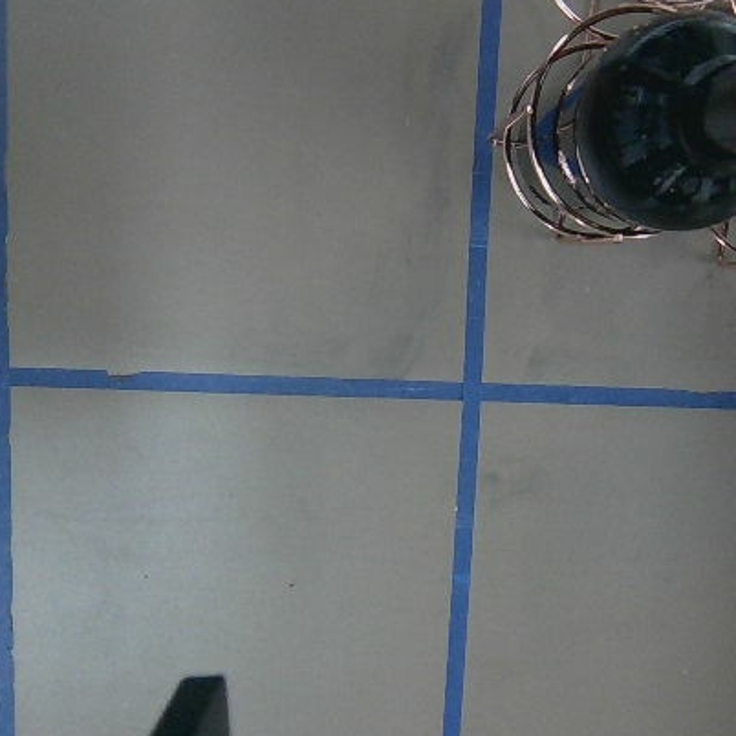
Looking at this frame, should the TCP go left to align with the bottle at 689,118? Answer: Nope
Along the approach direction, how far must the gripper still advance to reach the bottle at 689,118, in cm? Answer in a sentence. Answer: Along the gripper's pointing direction, the bottle at 689,118 lies ahead of the fingertips by 10.2 centimetres.
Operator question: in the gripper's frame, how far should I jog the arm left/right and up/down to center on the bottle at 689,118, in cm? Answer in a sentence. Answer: The in-plane displacement from the gripper axis to the bottle at 689,118 amounts to 6.8 centimetres to the right and 12.6 centimetres up.
